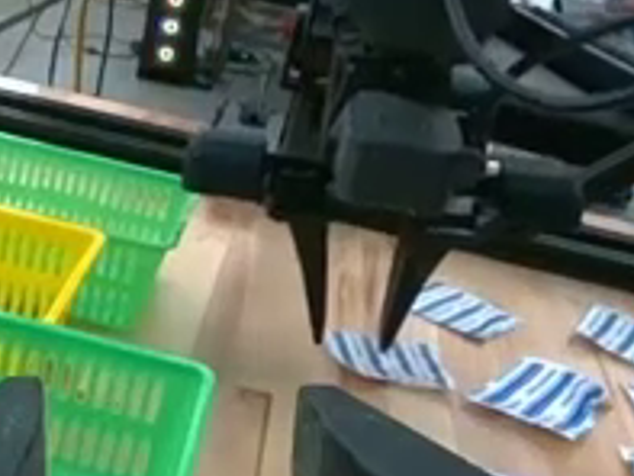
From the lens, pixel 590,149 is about 103 cm away.
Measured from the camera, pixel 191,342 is 55 cm away.
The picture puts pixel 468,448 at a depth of 53 cm.
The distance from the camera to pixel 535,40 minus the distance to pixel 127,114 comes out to 37 cm.
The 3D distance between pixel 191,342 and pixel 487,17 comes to 23 cm.
